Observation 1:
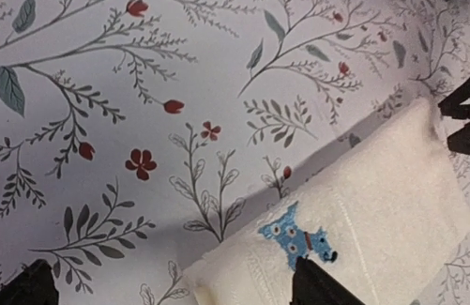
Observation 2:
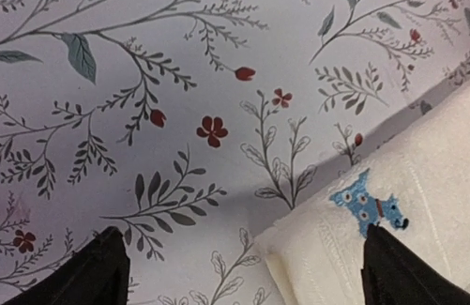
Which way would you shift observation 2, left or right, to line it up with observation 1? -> left
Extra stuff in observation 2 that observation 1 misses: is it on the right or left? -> left
